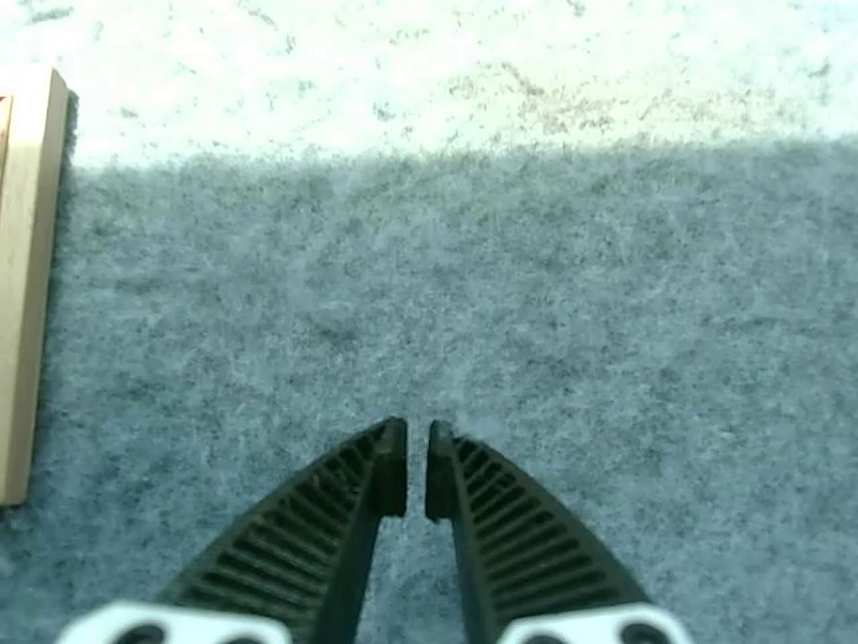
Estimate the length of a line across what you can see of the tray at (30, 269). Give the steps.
True span ~ 10.2 cm
Edge pixels: (34, 73), (34, 440)
Apparent span = 440 - 73 = 367 px
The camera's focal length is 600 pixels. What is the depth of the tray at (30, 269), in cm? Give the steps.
Depth = focal length * true span / apparent span = 600 * 10.2 / 367 = 16.7 cm
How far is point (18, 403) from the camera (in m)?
0.144
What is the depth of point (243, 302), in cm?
16.0
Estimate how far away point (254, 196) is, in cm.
16.9
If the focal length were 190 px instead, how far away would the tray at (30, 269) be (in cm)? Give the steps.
Depth = focal length * true span / apparent span = 190 * 10.2 / 367 = 5.3 cm
